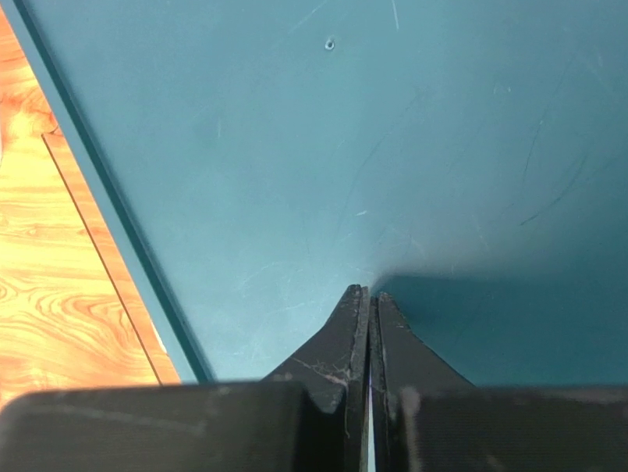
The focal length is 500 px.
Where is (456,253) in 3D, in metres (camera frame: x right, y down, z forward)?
(0.040, 0.005, 0.136)

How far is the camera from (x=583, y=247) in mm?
118

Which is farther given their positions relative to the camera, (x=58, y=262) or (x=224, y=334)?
(x=58, y=262)

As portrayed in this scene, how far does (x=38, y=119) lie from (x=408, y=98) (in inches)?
18.24

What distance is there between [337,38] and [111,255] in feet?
1.183

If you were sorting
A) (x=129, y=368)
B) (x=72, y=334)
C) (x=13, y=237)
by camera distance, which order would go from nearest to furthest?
1. (x=129, y=368)
2. (x=72, y=334)
3. (x=13, y=237)

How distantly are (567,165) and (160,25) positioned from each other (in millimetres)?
152

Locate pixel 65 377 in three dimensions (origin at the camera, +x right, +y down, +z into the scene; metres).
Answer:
(-0.227, 0.131, 0.496)

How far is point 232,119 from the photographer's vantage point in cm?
17.6

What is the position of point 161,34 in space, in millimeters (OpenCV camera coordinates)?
(-55, -73, 192)

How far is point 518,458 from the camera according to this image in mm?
30

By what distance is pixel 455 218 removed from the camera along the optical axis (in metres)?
0.136

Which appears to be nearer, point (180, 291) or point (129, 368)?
point (180, 291)

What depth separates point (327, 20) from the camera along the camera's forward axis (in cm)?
15.6

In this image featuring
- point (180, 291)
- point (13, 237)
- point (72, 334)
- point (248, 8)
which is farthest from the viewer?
point (13, 237)

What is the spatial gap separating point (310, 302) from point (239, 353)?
3.6cm

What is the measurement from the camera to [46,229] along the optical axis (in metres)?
0.504

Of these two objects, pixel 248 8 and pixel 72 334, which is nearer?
pixel 248 8

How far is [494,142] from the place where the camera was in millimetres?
130

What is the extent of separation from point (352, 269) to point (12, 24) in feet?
0.614

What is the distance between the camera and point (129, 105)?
20.2 cm

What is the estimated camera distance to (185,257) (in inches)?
7.49
